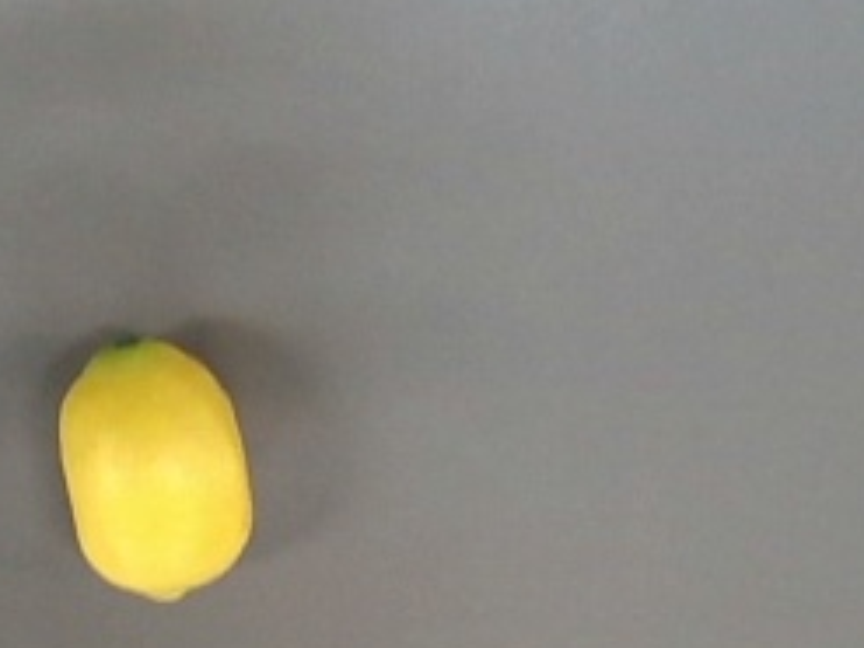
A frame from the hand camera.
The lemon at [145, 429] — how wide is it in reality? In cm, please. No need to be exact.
6 centimeters wide.
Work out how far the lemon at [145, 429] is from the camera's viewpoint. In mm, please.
I'd say 434 millimeters.
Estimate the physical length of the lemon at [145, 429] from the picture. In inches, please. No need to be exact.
It's about 3 inches long.
